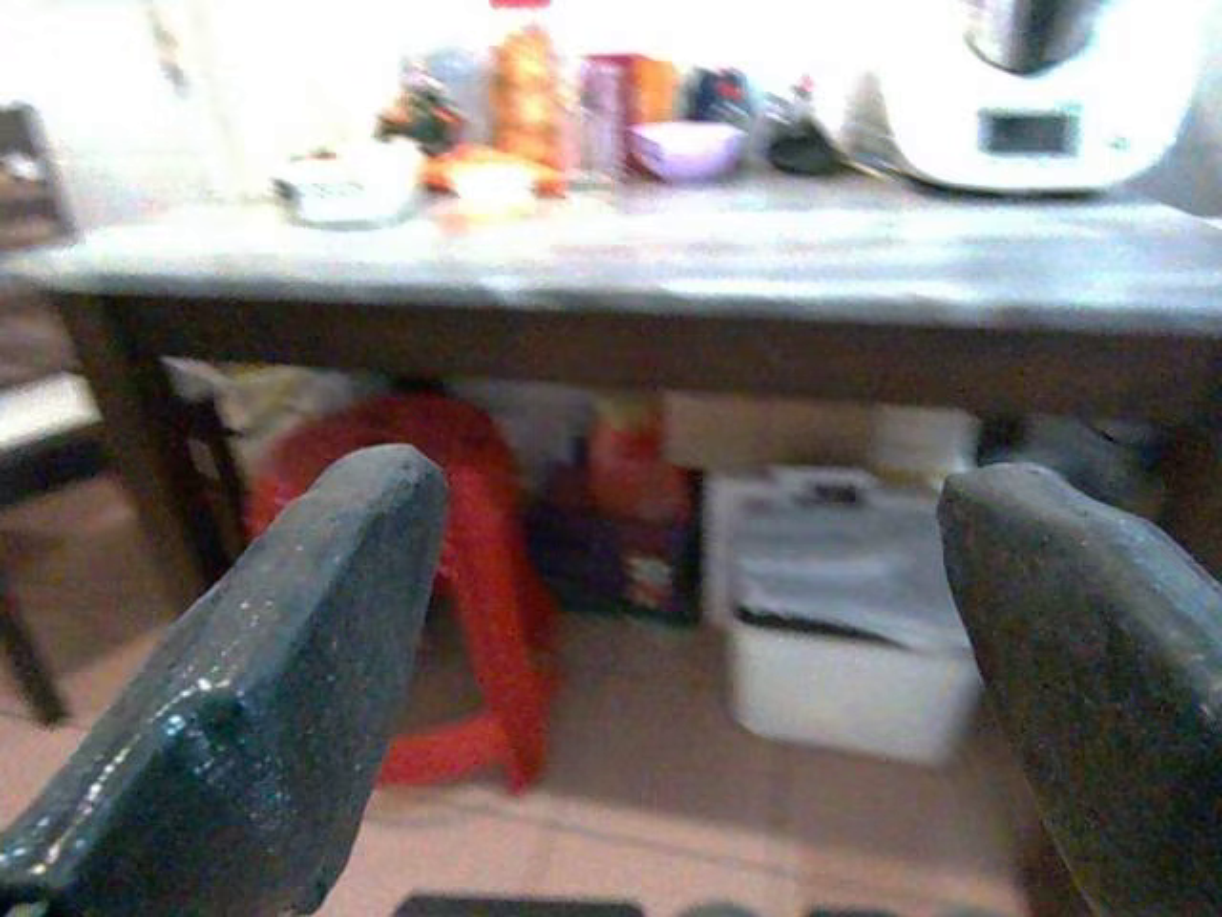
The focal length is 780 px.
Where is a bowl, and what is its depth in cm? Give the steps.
Location: (680, 151)
Edges: (632, 150), (741, 150)
Size in pixels = 741 - 632 = 109 px
Real size ~ 13.7 cm
Distance from the camera = focal length * real size / size in pixels = 780 * 13.7 / 109 = 98.0 cm
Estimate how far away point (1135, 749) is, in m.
0.07
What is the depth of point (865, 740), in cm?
100.1
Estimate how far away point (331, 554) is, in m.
0.07
